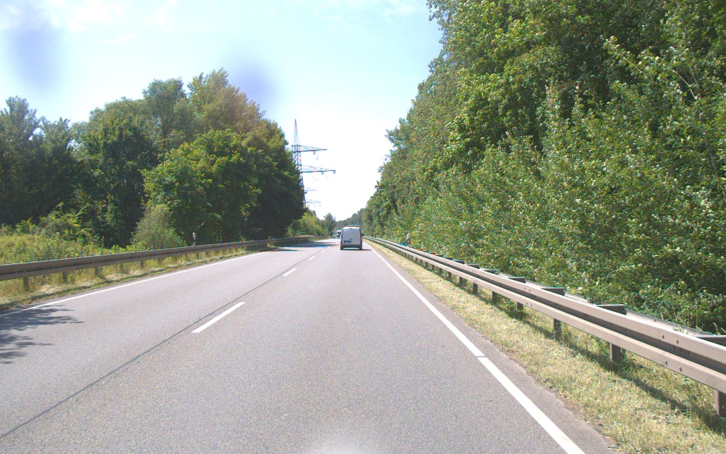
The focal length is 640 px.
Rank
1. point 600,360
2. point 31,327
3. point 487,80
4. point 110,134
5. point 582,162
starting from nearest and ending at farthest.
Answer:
point 600,360
point 31,327
point 582,162
point 487,80
point 110,134

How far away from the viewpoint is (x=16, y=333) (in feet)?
31.8

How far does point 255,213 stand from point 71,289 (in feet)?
170

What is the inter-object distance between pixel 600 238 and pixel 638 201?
1.17 meters

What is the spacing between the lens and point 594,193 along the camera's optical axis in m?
11.1

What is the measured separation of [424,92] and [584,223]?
147ft

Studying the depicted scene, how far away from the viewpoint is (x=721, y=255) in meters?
8.70

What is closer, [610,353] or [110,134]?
[610,353]

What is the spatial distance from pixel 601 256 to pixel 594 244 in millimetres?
788

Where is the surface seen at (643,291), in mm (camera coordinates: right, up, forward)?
(4267, -930, 9712)

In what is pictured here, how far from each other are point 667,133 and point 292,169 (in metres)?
66.2

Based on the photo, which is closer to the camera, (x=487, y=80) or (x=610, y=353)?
(x=610, y=353)

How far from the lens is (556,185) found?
12494mm

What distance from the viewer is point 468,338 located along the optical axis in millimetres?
9034

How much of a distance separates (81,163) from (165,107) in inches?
439

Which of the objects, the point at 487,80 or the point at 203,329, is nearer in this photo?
the point at 203,329

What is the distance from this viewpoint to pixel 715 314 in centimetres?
877

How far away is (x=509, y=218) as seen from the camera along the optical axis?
718 inches

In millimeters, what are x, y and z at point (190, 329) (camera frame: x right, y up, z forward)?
(-2627, -1493, 9768)

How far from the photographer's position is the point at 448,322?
1059 cm

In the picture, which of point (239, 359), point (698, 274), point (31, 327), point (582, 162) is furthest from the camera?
point (582, 162)

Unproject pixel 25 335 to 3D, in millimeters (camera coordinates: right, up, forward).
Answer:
(-4890, -1497, 9274)

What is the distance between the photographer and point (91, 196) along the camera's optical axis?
6298 centimetres
